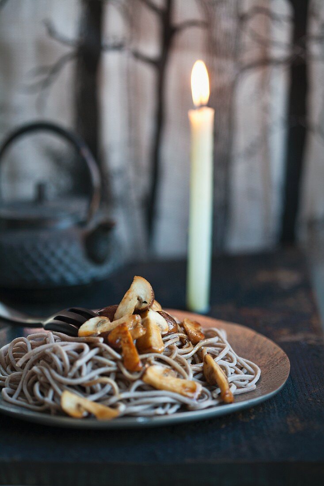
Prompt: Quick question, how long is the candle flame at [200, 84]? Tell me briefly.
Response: 4.0cm or so.

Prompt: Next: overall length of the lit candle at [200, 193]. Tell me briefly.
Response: My estimate is 23.1cm.

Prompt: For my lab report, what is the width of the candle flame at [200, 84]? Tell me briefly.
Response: Around 1.6cm, I'd say.

